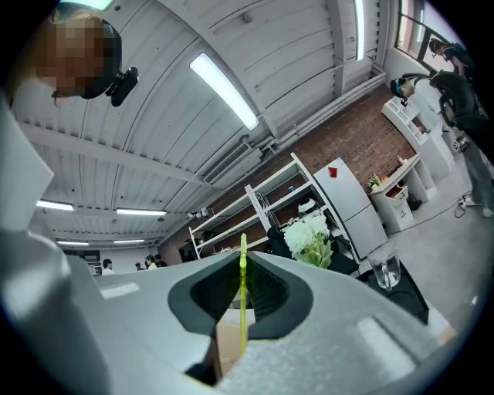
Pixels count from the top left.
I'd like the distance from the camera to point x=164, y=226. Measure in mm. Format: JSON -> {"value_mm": 4188}
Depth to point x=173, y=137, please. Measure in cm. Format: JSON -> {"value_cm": 158.4}
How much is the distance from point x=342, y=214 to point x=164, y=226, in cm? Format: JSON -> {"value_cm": 556.4}
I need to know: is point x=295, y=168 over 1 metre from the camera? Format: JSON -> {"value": true}
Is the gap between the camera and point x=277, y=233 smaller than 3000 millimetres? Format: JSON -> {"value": true}
